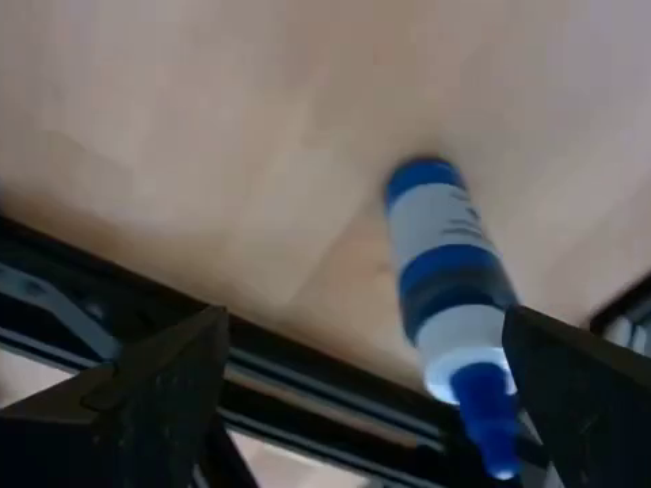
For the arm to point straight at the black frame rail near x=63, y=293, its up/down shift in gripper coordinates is 3.4 centimetres down.
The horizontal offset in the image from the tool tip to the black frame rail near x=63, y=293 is 12.7 centimetres to the left.
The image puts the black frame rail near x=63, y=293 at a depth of 20.5 centimetres.
